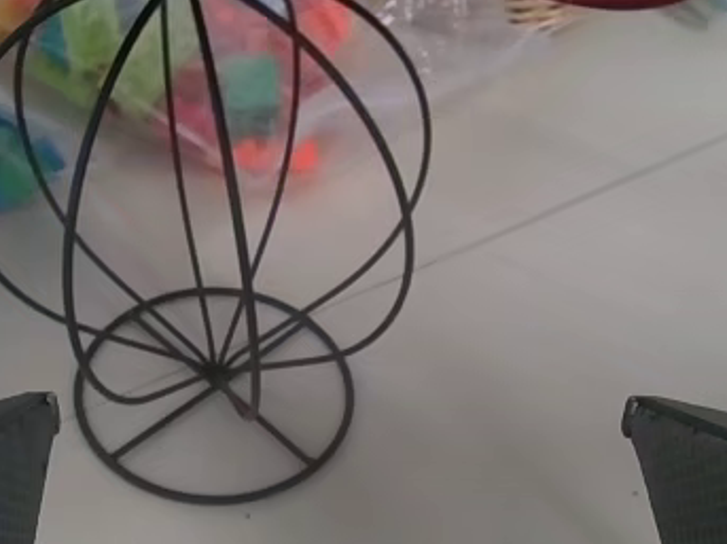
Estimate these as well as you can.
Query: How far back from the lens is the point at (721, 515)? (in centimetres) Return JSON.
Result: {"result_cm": 8.4}
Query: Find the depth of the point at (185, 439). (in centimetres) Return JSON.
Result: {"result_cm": 34.6}
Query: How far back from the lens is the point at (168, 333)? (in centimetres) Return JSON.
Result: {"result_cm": 38.8}
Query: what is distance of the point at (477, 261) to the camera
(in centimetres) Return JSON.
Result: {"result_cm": 45.2}
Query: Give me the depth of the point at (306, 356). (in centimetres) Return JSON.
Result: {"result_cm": 38.9}
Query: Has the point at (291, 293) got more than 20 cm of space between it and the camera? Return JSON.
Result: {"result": true}
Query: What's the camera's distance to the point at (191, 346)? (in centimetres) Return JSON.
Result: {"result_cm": 37.9}
